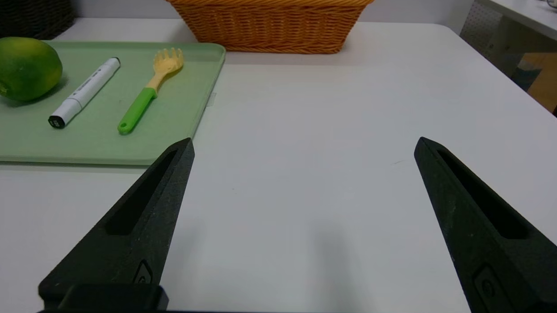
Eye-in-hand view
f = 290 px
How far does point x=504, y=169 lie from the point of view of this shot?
262 mm.
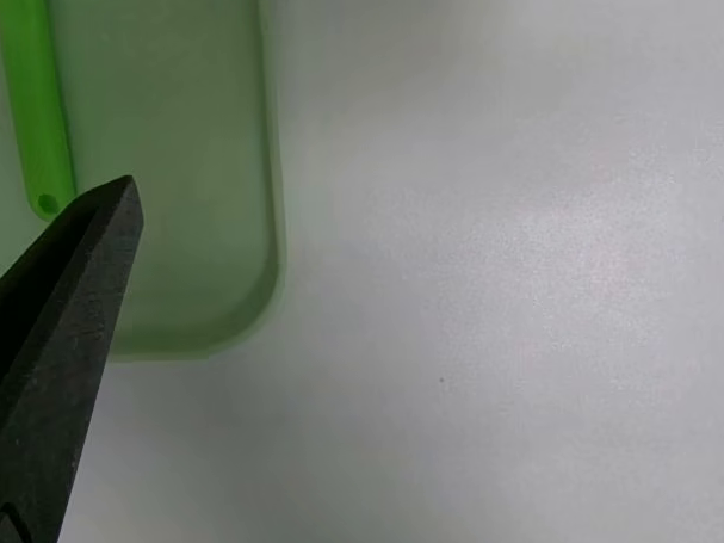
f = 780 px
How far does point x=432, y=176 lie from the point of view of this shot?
244 mm.
